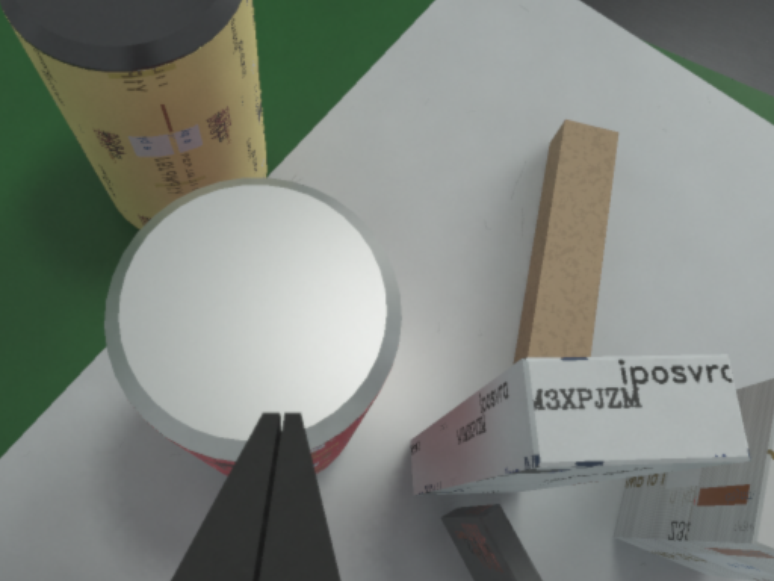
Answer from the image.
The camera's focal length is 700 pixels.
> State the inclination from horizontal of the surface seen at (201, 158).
around 90°
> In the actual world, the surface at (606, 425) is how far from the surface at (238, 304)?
around 8 centimeters
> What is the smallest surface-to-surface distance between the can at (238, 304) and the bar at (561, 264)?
around 6 centimeters
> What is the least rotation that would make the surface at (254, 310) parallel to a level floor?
around 0°
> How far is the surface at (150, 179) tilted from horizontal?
around 90°
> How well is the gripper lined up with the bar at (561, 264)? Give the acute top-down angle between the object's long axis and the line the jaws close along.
around 76°
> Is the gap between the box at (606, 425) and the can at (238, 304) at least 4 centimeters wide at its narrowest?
no
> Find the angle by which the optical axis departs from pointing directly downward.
around 19°
